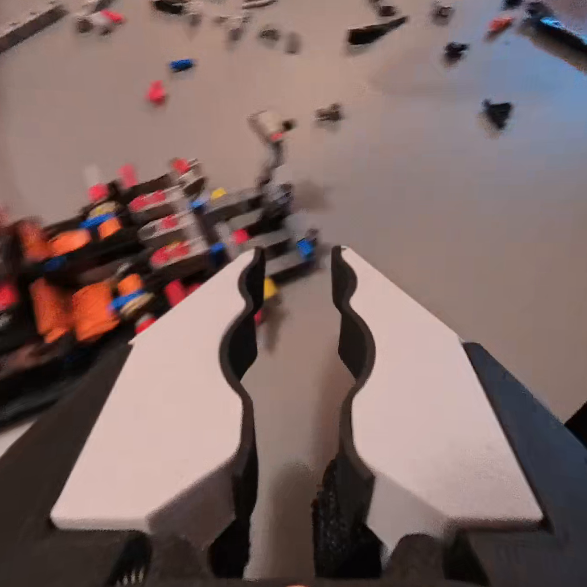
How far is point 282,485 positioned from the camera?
185mm

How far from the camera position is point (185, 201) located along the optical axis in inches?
8.36

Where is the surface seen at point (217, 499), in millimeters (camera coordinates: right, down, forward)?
(-11, 31, 69)

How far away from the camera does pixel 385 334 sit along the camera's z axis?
0.315 feet

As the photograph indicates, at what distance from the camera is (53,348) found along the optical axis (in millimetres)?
179

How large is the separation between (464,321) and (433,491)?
0.175 metres

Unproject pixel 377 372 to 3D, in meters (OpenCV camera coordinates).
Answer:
(0.016, 0.015, 0.086)

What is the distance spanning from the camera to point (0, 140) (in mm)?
263

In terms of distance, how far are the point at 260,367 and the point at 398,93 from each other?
21.0cm

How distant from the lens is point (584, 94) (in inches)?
12.49

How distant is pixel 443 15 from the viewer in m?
0.350

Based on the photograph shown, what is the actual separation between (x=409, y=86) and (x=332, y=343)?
0.196 metres

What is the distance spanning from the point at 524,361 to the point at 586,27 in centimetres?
30.1

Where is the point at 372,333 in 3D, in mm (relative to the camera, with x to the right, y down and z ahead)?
(17, 9, 96)

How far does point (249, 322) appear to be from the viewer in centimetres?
10.3

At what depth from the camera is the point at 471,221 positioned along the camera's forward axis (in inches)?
10.14
